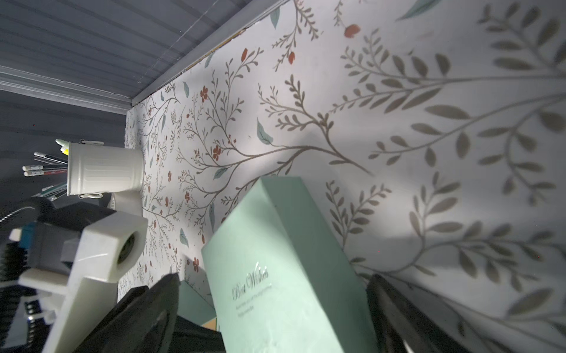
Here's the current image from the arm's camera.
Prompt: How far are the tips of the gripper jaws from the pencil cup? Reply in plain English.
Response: Distance is 43.1 centimetres.

